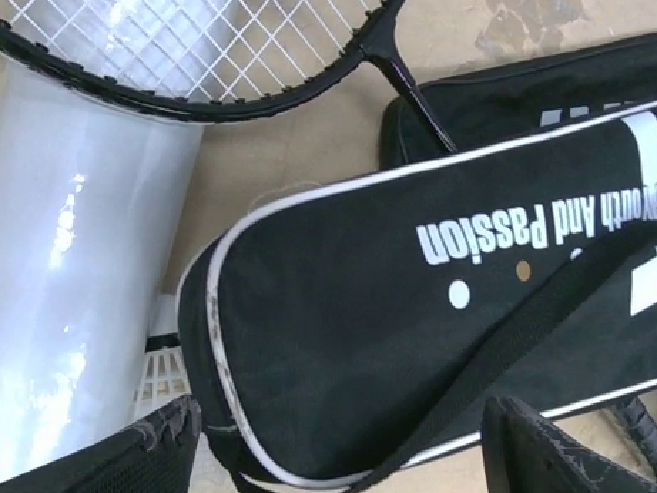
If the bag at pixel (542, 268) were knocked straight sideways toward the farther of the photo's left and right edges, which edge would it head for, right or left? Answer: left
Looking at this photo directly, which side of the picture is the bag at pixel (542, 268) on, right or left? Answer: right
